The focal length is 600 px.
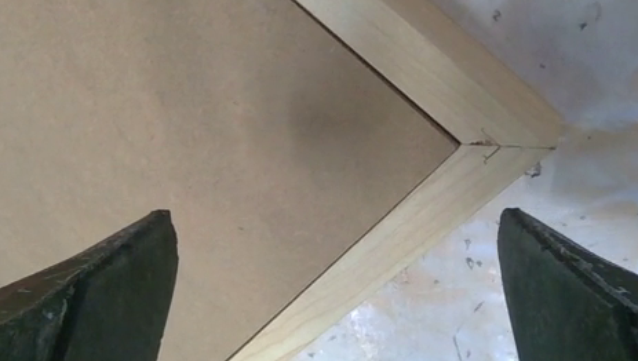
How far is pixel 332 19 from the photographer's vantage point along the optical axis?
0.472 feet

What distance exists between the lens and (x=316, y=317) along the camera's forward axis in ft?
0.711

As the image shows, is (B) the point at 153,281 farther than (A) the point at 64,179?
No

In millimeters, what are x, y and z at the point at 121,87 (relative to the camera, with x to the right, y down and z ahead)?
(-63, -30, 194)

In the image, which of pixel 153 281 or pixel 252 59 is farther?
pixel 252 59

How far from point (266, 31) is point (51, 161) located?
0.408ft

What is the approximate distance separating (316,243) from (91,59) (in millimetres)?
94

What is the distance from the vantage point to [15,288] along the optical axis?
98 mm

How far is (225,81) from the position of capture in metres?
0.173

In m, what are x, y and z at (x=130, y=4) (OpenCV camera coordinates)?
(-0.055, -0.051, 0.174)

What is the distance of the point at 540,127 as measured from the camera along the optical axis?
0.454ft

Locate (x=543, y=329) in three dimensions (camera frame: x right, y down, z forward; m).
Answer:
(0.044, 0.029, 0.116)

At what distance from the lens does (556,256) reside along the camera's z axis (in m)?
0.110

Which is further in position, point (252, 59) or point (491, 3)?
point (252, 59)

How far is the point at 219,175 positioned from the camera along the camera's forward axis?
19.7 cm

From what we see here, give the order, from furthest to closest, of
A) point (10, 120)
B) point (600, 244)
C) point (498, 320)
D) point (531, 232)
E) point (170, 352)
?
point (170, 352)
point (10, 120)
point (498, 320)
point (600, 244)
point (531, 232)

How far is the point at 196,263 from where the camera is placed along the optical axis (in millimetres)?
230

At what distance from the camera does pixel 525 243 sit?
5.01 inches

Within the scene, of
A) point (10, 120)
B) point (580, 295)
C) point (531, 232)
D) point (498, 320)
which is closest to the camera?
point (580, 295)

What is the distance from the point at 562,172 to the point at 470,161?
0.024m

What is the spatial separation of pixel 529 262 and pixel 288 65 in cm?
8.0

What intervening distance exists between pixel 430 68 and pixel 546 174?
0.043 m

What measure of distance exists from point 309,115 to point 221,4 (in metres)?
0.038
